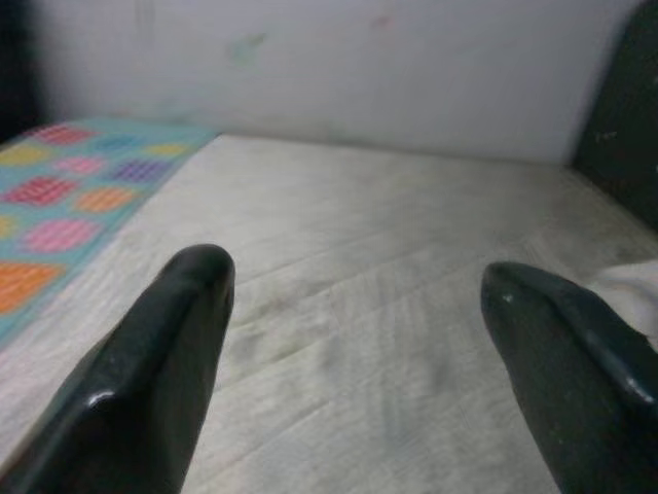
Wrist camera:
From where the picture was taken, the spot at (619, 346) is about 6 centimeters away.
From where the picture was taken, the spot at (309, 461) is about 47 centimeters away.
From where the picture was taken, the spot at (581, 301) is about 7 centimeters away.
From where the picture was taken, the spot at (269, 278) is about 76 centimeters away.
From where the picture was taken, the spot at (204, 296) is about 8 centimeters away.
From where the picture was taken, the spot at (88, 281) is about 71 centimeters away.
